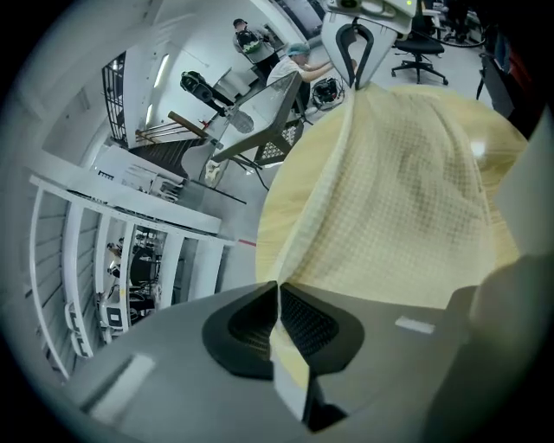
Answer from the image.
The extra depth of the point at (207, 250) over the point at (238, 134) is 81 centimeters.
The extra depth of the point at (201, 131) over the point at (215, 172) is 183 centimeters.
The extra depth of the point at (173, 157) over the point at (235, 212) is 150 centimeters.
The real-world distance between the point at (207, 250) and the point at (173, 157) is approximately 363 centimeters.
